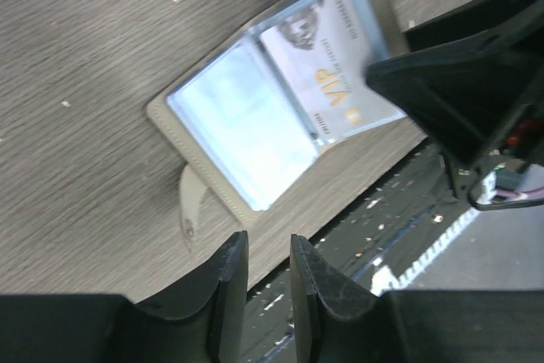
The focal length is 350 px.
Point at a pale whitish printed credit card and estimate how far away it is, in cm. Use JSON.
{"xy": [317, 45], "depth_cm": 20.4}
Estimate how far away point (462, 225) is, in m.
0.389
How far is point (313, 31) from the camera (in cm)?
19.9
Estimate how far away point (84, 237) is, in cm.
19.8
